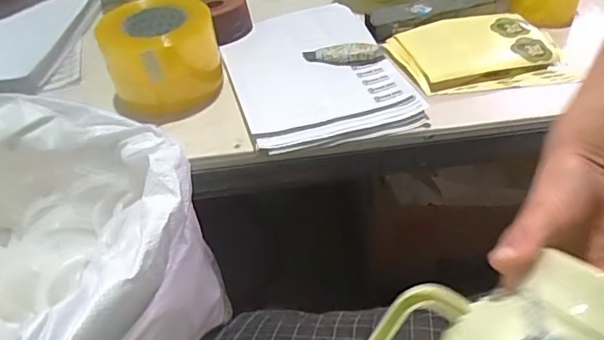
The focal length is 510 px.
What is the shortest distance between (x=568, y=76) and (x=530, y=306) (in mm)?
465

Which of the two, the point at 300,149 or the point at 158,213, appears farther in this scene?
the point at 300,149

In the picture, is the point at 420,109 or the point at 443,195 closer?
the point at 420,109

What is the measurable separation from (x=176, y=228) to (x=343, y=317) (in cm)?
14.9

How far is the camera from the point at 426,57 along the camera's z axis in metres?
0.663

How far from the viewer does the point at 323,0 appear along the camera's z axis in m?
1.021

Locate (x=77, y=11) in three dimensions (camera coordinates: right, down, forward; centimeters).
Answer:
(-39.6, -28.2, 91.7)

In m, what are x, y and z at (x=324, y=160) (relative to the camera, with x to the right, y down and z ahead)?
(0.027, -0.011, 0.603)

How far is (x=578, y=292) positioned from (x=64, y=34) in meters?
0.933

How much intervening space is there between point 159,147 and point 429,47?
0.408m

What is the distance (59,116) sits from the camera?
0.486 meters

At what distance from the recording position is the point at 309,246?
3.092 feet

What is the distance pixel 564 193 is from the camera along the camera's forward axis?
0.314 meters

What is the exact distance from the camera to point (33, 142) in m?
0.473

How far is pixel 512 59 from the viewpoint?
65.5cm

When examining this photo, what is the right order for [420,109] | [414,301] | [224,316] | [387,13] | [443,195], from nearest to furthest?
[414,301] < [224,316] < [420,109] < [387,13] < [443,195]

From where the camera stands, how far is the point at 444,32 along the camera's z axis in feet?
2.342

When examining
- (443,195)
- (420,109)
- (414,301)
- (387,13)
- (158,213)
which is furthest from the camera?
(443,195)

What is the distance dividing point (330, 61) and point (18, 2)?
1.954 feet

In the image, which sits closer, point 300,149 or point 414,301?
point 414,301

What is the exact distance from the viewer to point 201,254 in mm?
488

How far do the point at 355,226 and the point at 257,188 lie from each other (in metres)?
0.327

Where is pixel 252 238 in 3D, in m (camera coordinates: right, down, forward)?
(-0.087, 0.123, 0.931)
